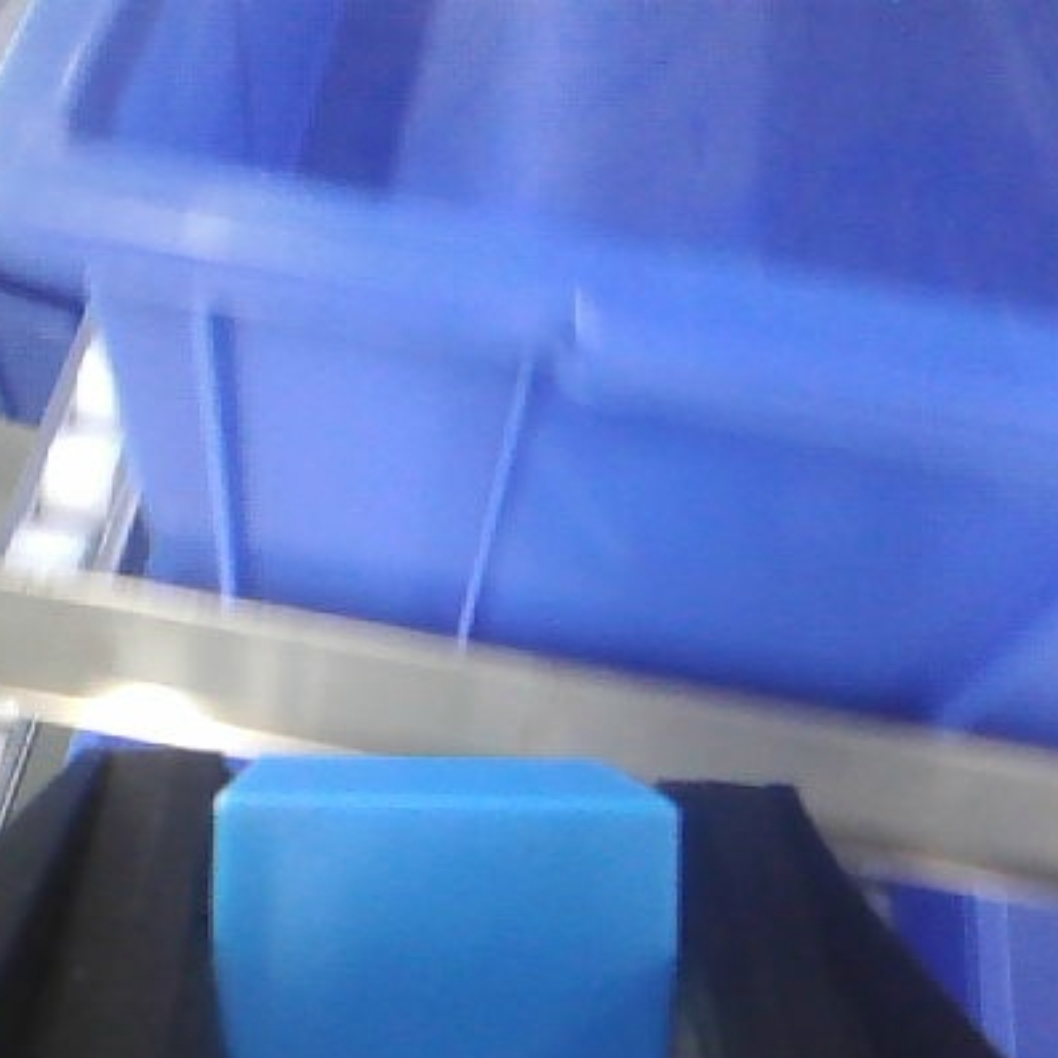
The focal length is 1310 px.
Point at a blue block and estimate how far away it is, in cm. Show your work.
Position in the image: (438, 1014)
Edge pixels: (220, 1014), (667, 1020)
Size in pixels = sqrt((667 - 220)^2 + (1020 - 1014)^2) = 447 px
Real size ≈ 3.2 cm
Distance from the camera = focal length * real size / size in pixels = 1310 * 3.2 / 447 = 9.4 cm
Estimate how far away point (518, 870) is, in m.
0.09
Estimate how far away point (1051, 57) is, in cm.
55.9
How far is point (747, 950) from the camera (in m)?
0.09
